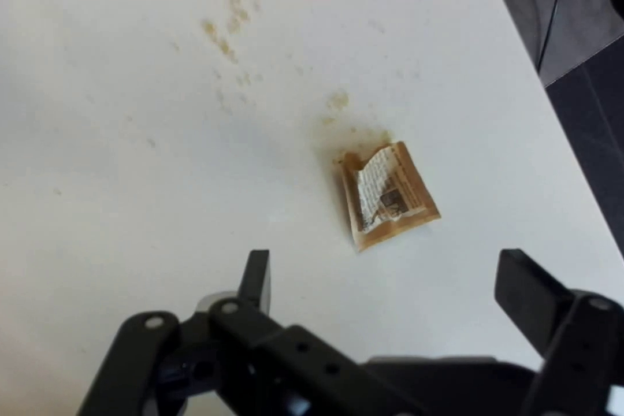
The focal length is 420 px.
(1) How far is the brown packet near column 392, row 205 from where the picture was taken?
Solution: 22.5 centimeters.
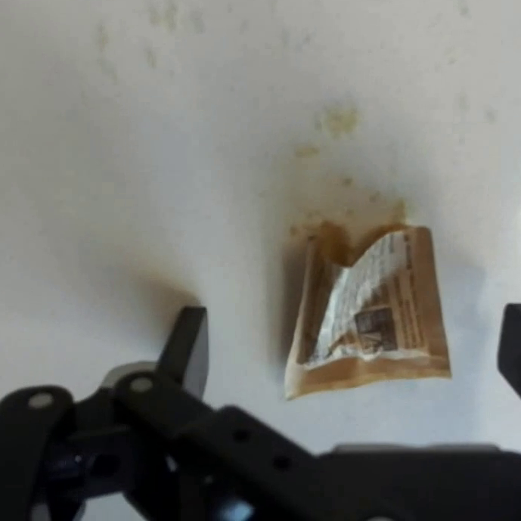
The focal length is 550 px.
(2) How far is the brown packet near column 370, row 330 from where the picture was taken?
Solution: 15.3 centimeters.
